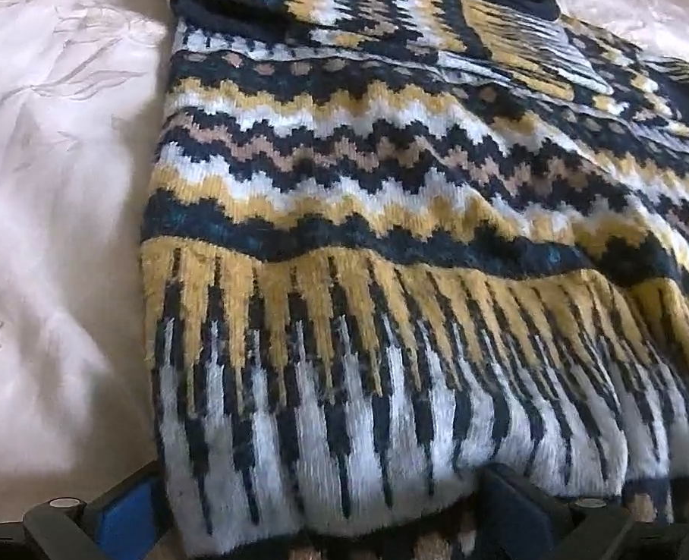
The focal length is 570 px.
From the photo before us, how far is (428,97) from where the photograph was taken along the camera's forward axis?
24.8 centimetres

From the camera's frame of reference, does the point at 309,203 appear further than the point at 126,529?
Yes

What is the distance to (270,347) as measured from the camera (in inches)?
6.01

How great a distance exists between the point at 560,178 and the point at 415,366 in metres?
0.138

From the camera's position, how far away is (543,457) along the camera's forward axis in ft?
0.480

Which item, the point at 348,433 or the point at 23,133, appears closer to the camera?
the point at 348,433

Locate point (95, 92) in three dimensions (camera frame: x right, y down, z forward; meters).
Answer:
(-0.104, -0.082, 0.214)

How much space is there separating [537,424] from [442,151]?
0.127 metres

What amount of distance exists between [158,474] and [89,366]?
0.036m

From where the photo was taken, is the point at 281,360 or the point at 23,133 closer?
the point at 281,360

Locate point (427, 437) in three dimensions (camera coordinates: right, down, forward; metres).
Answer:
(0.022, 0.041, 0.141)

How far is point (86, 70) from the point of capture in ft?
0.732

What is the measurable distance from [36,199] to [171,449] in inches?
4.02

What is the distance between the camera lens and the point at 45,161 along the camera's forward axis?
18.2 cm

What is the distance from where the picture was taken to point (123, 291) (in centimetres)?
15.5

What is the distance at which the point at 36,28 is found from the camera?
237 mm

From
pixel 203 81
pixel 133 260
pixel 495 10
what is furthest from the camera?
pixel 495 10

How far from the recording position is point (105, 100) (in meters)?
0.212

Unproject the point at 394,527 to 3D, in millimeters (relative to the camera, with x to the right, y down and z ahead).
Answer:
(13, 61, 130)

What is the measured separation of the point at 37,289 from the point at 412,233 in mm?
123

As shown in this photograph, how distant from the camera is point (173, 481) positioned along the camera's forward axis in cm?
12.3

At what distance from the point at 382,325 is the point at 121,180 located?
0.104m

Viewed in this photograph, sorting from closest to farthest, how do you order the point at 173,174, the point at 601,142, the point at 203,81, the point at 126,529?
the point at 126,529 < the point at 173,174 < the point at 203,81 < the point at 601,142
